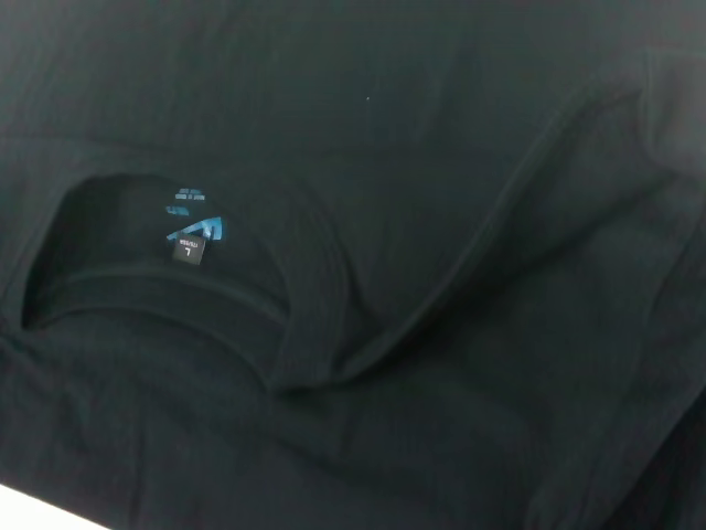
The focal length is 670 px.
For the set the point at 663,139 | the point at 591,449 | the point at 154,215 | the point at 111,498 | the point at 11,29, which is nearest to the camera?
the point at 591,449

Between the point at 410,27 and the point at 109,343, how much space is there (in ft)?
0.701

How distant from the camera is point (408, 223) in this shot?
0.930 ft

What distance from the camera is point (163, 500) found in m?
0.281

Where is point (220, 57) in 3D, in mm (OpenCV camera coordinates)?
(-79, -118, 380)

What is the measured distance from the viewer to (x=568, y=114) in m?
0.265

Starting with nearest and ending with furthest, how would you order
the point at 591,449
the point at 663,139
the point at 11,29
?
the point at 591,449, the point at 663,139, the point at 11,29

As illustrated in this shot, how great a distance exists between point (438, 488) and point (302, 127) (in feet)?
0.606

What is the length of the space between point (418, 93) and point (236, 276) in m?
0.120

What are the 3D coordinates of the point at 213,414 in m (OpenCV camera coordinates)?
(-0.063, 0.064, 0.288)

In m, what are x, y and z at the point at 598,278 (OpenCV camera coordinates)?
(0.085, 0.004, 0.238)

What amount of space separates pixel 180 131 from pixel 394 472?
8.85 inches

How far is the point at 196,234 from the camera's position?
0.331 metres

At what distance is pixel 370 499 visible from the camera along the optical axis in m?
0.244

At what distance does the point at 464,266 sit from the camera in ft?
0.860

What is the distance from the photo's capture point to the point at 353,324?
10.85 inches

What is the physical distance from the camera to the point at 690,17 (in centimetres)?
26.7

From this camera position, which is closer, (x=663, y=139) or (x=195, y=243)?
(x=663, y=139)

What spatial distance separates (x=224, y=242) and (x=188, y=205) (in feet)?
0.111

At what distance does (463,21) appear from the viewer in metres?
0.314

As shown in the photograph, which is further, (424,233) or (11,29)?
(11,29)

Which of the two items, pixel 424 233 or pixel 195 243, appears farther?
pixel 195 243

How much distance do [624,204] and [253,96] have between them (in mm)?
202
